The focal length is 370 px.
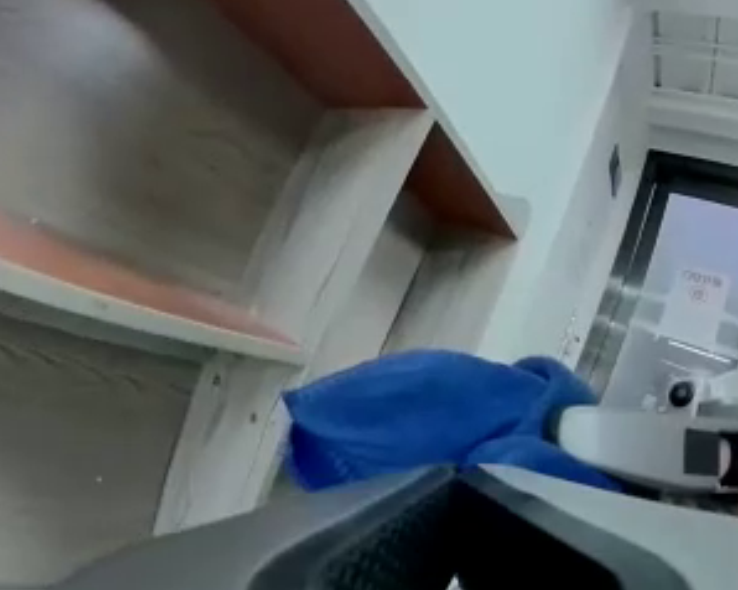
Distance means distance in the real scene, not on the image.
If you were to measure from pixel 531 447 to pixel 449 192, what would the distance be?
35.4cm

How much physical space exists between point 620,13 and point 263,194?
1.35 metres

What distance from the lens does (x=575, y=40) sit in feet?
2.32

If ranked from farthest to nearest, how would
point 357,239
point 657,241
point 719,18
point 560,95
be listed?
point 657,241 → point 719,18 → point 560,95 → point 357,239

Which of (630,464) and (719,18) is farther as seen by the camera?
(719,18)

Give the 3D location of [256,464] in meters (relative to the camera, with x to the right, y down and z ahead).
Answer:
(-0.089, 0.127, 0.275)

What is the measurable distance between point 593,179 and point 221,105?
1.30 meters

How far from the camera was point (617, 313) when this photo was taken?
5.899 feet

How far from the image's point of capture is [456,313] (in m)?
0.49

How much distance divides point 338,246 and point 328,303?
44mm

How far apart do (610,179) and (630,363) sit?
1051 mm

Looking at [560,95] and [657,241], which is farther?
[657,241]

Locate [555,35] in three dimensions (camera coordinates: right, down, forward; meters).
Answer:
(0.374, -0.565, 0.636)

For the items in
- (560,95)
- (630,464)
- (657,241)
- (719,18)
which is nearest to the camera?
(630,464)

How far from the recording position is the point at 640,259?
1795 millimetres

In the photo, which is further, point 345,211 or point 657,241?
point 657,241

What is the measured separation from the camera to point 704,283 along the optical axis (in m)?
1.54

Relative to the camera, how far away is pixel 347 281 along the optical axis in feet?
0.89

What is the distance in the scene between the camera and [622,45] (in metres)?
0.88

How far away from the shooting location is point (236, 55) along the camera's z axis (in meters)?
0.29

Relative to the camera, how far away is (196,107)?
0.929 ft

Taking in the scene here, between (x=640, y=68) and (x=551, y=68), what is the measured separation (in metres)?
1.18

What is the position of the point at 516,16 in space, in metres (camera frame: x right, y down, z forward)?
(0.233, -0.493, 0.526)
